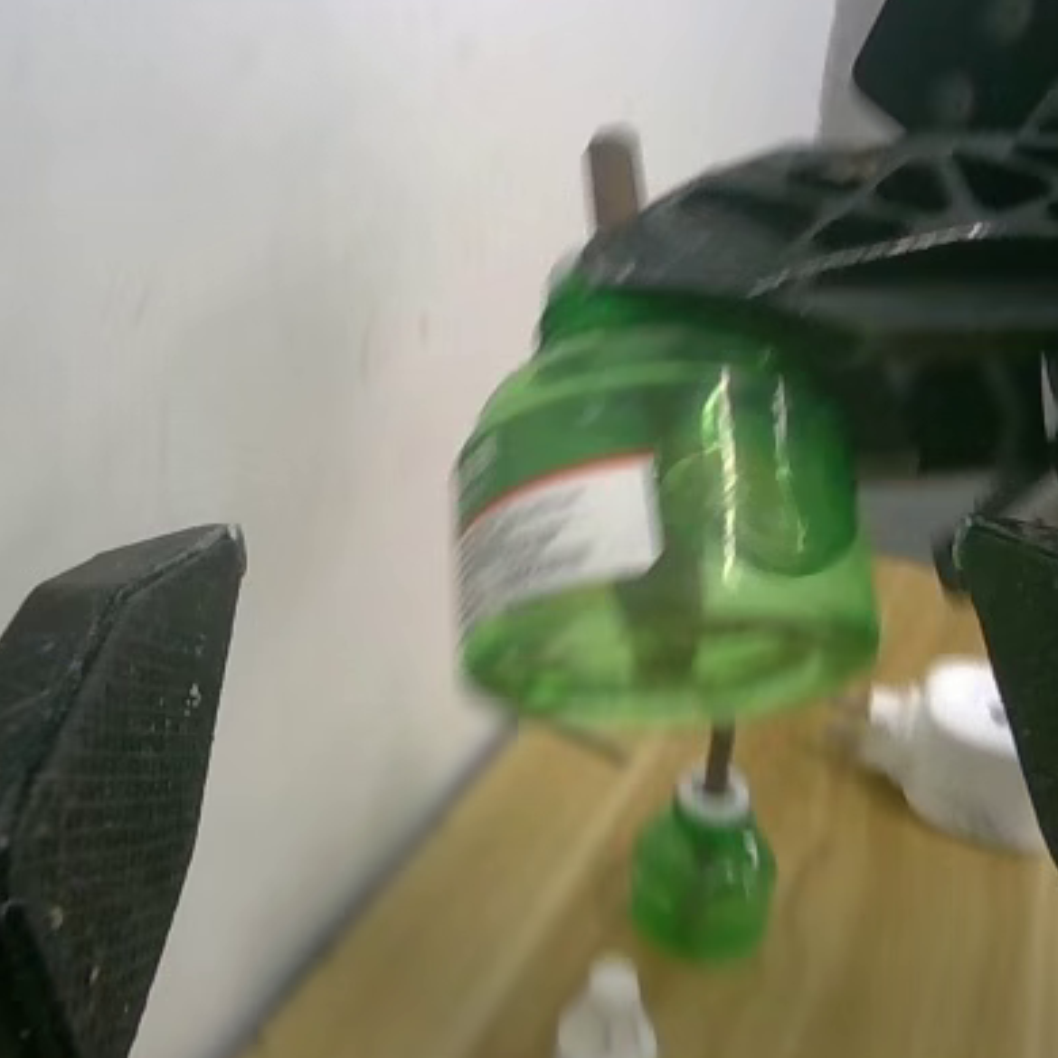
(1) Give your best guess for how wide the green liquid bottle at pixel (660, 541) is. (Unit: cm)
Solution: 4.1 cm
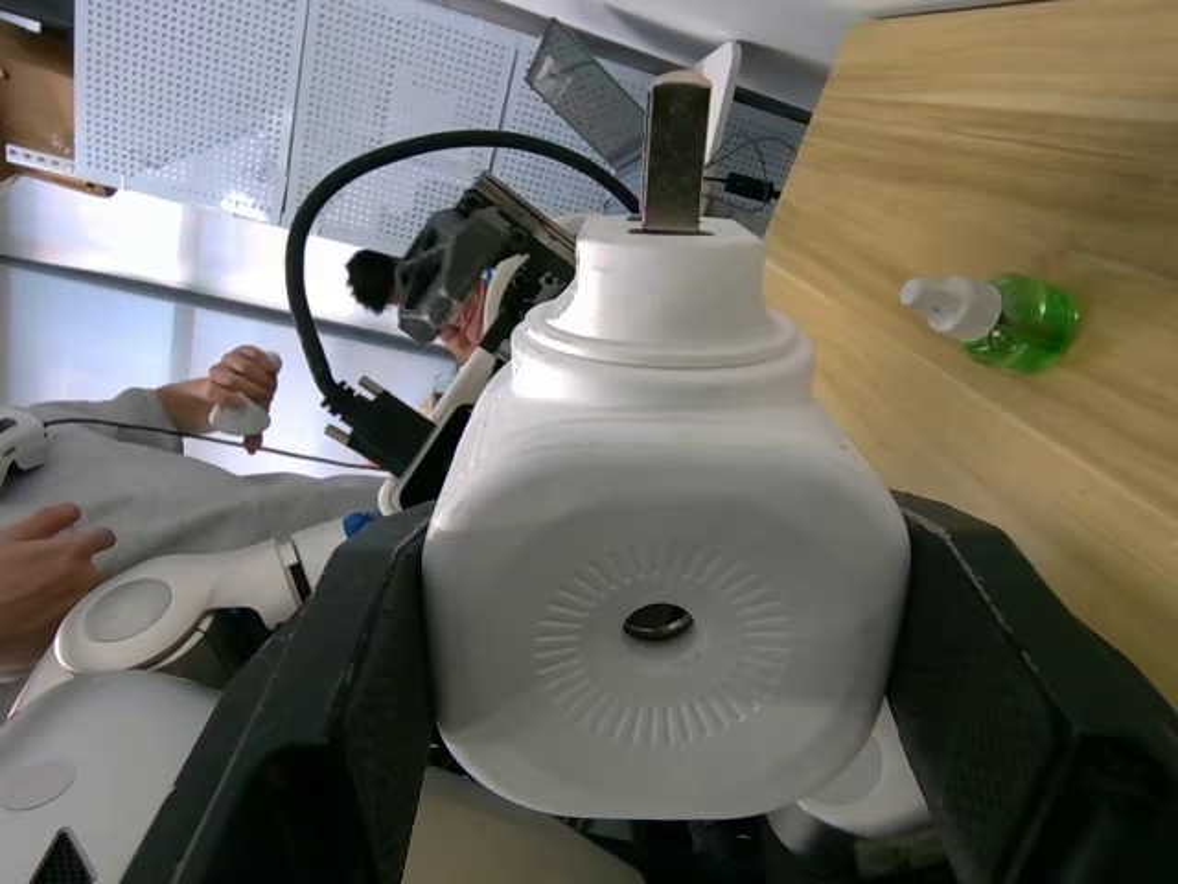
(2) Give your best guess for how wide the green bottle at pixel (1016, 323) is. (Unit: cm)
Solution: 3.9 cm
